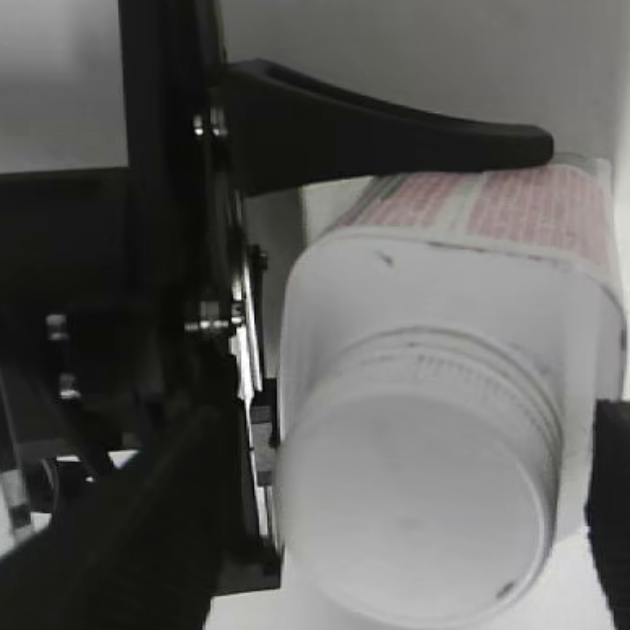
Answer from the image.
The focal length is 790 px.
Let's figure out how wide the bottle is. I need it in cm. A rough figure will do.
6

